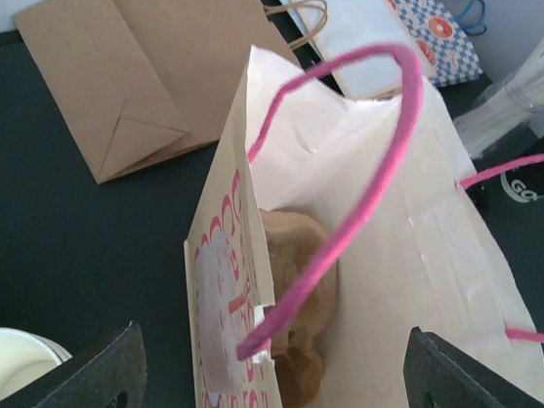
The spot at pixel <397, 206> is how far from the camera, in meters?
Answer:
Roughly 0.250 meters
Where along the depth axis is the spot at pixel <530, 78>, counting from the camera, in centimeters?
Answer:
Roughly 45.0 centimeters
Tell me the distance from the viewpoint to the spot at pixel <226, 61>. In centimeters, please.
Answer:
Roughly 50.9 centimeters
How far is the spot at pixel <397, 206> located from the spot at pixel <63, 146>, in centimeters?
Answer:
Roughly 36.5 centimeters
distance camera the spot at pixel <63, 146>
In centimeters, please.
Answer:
Roughly 42.6 centimeters
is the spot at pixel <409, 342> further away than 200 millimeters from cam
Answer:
No
